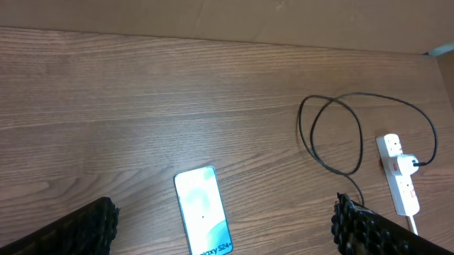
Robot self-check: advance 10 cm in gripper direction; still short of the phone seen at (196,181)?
yes

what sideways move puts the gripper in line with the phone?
left 5.7 cm

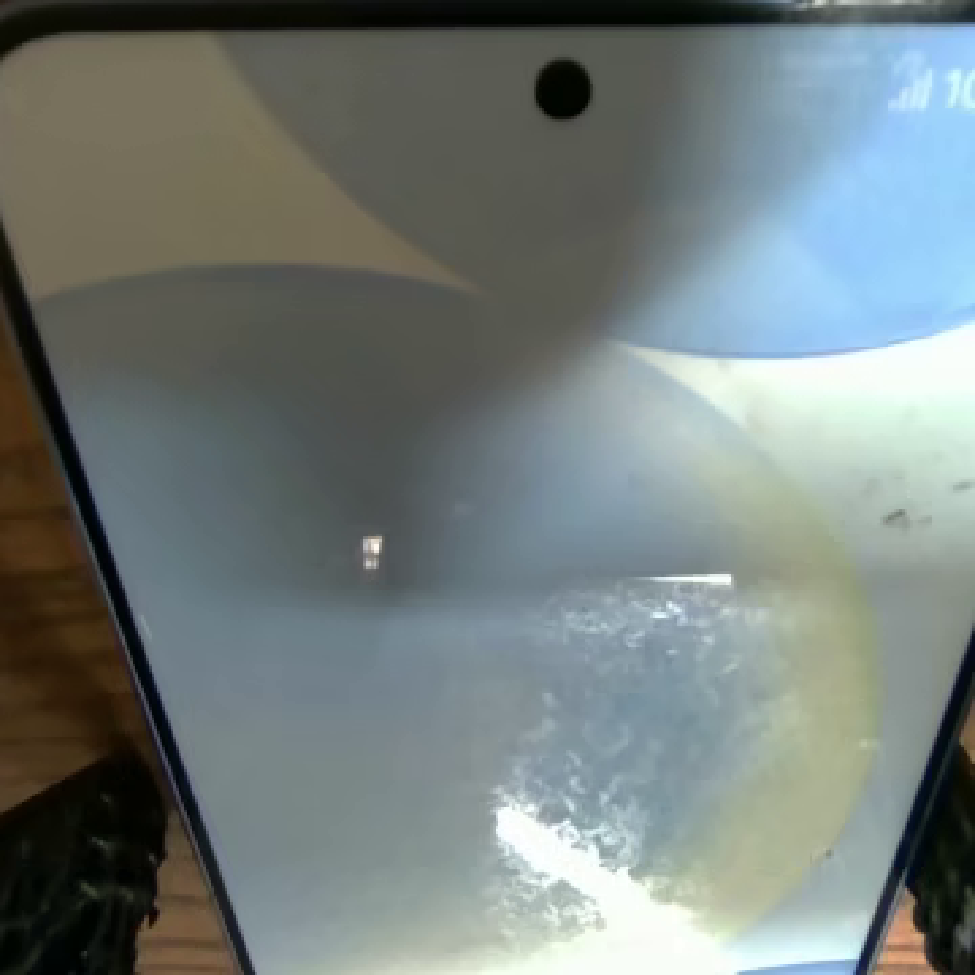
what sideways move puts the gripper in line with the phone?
right 0.2 cm

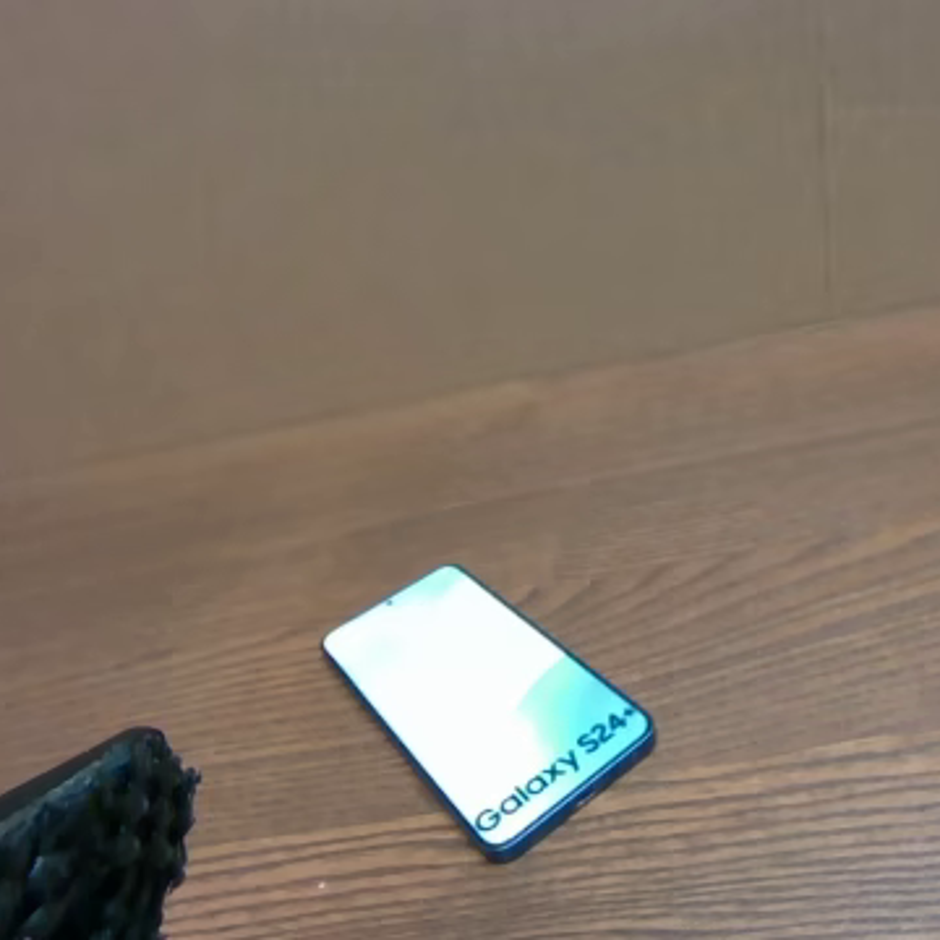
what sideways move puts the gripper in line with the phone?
left 2.7 cm

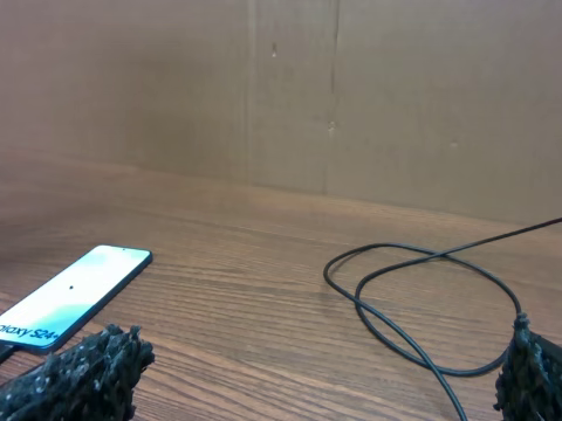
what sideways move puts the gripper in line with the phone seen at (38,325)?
left 25.8 cm

